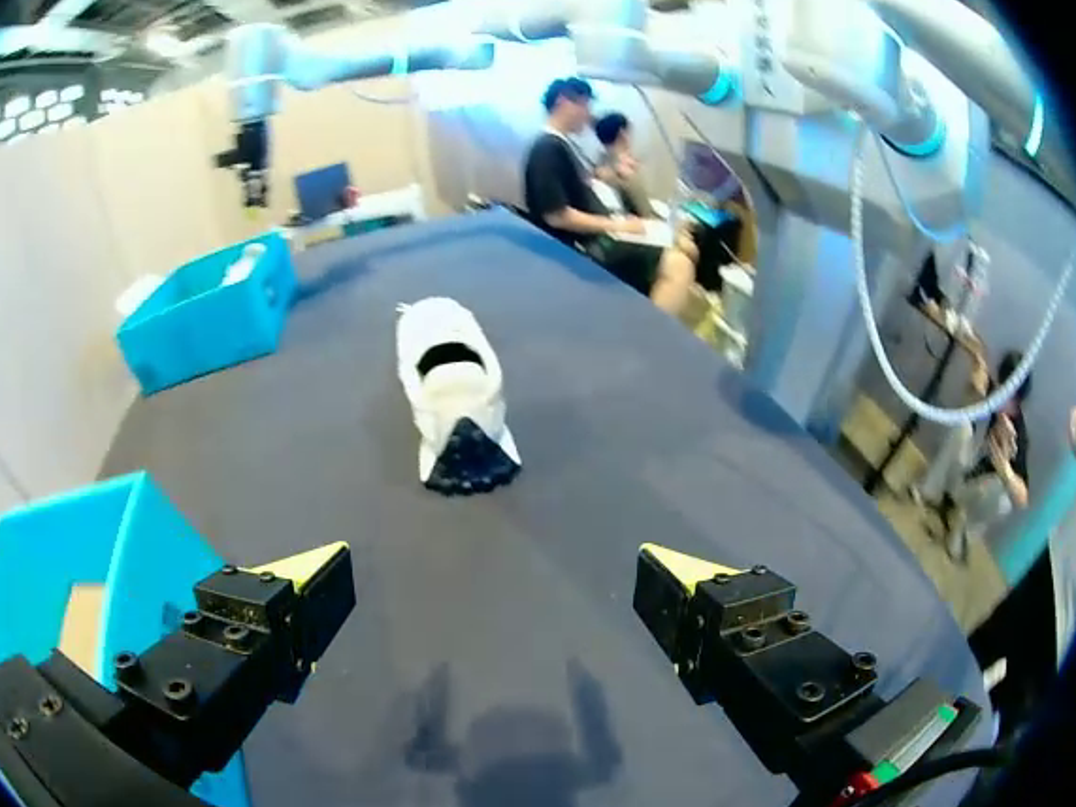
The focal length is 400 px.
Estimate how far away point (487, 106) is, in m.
1.849
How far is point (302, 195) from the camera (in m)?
1.553
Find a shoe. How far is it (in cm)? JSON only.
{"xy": [455, 400], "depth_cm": 31.5}
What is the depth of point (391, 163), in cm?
211.3
